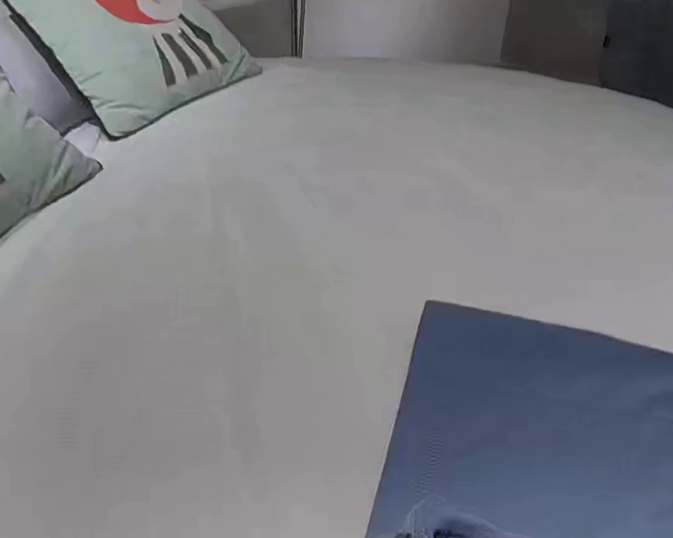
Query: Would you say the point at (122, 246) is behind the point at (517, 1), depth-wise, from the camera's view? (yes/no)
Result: no
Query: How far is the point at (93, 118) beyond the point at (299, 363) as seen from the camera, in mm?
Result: 410 millimetres
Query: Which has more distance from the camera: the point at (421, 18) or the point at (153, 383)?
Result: the point at (421, 18)
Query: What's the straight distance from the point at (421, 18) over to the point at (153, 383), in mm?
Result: 2487 millimetres
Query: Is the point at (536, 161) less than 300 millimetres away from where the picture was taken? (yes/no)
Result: no
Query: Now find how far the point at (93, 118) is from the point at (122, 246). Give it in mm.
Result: 428 millimetres
